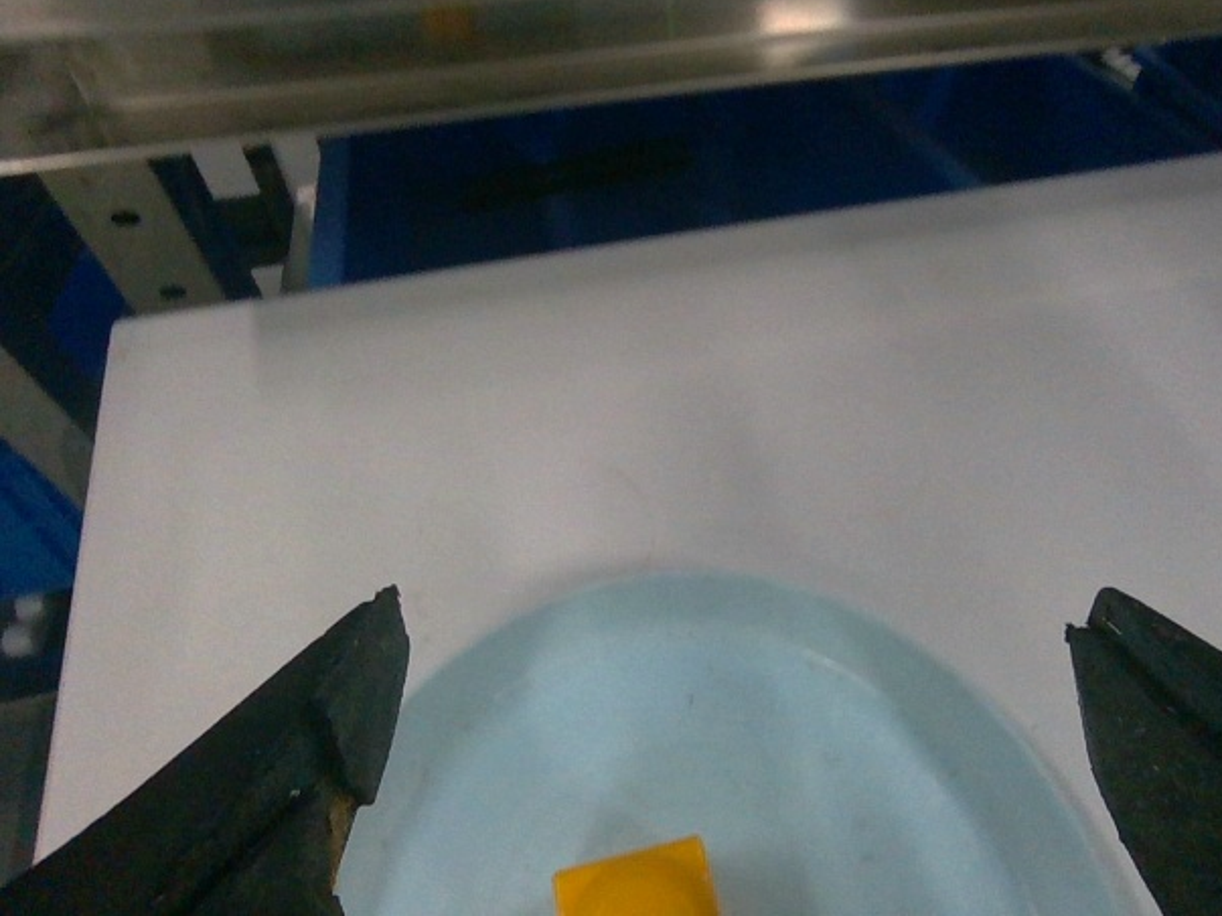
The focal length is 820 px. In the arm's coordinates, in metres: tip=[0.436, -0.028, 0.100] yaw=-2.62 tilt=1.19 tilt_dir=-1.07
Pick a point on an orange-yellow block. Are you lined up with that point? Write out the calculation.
Orange-yellow block: at (663, 880)
Going straight down, the gripper lands at: (695, 849)
Offset right in the picture ≈ -0.009 m
Offset up in the picture ≈ -0.016 m
Picture right, in the arm's axes = (cos(yaw), sin(yaw)) = (cos(-2.62), sin(-2.62)) = (-0.867, -0.498)
Picture up, in the arm's axes = (-sin(yaw), cos(yaw)) = (0.498, -0.867)
Move = offset right × picture right + offset up × picture up = -0.009 × (-0.867, -0.498) + (-0.016) × (0.498, -0.867) = (0.000, 0.018) m
Target = tip + move = (0.436, -0.028) + (0.000, 0.018) = (0.436, -0.010) m
Distance to move = √(0.000² + 0.018²) = 0.018 m
Lined up (within 0.02 m)? 0.018 < 0.02, so yes
